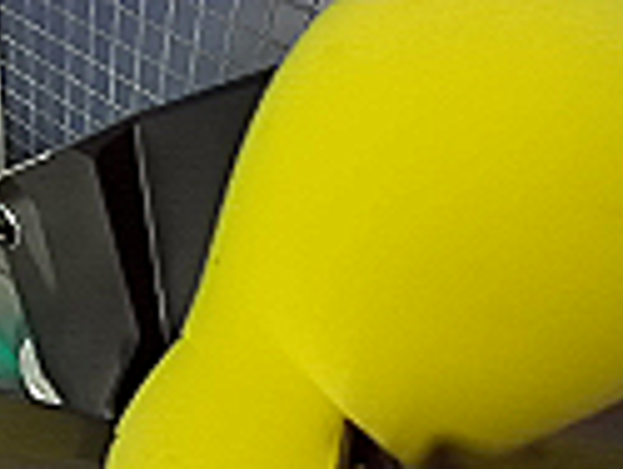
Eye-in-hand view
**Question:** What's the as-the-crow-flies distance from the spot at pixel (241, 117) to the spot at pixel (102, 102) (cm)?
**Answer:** approx. 51.7 cm

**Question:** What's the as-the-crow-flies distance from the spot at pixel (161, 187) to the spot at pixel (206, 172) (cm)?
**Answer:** approx. 6.4 cm

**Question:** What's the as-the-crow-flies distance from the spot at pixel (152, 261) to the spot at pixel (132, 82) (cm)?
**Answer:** approx. 39.0 cm

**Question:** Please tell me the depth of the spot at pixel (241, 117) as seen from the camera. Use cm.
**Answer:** approx. 33.8 cm

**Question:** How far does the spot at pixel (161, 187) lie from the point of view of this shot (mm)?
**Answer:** approx. 405 mm

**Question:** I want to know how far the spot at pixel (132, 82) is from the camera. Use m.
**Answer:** approx. 0.682 m

